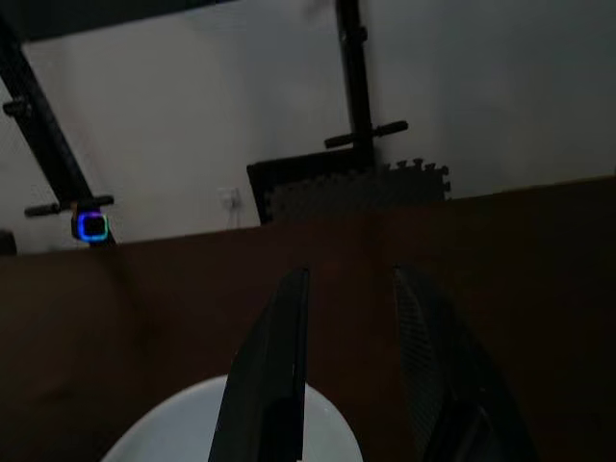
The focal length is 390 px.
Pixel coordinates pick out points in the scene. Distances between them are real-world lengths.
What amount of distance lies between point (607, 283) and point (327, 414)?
0.881ft

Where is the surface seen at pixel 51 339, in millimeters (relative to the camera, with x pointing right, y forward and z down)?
(-262, 397, 116)

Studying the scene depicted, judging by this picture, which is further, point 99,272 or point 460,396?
point 99,272

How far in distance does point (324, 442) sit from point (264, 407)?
176 millimetres

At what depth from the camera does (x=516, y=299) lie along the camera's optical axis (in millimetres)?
327

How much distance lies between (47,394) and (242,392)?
1.165ft

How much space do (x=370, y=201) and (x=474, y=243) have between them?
0.710 metres

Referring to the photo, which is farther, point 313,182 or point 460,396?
point 313,182

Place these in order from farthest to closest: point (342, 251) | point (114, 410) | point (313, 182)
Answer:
point (313, 182)
point (342, 251)
point (114, 410)

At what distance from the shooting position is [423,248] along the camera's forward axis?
0.417m

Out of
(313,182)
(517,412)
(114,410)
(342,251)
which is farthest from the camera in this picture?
(313,182)

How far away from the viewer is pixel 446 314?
0.279 feet

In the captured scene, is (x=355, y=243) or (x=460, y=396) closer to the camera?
(x=460, y=396)

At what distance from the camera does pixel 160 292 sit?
1.427ft

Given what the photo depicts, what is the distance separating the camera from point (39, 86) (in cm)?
95.8

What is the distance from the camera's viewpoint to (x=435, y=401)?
71mm

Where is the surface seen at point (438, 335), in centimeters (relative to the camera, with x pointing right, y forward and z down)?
(2.6, 7.8, 2.2)

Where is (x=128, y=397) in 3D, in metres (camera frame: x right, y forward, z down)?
(-0.144, 0.311, 0.138)

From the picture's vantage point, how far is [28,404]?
12.74 inches

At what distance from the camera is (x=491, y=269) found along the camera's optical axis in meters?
0.367

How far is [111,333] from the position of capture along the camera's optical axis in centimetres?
38.6

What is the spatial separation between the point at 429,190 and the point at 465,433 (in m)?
1.065

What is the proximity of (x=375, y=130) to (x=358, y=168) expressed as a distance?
13.2 centimetres
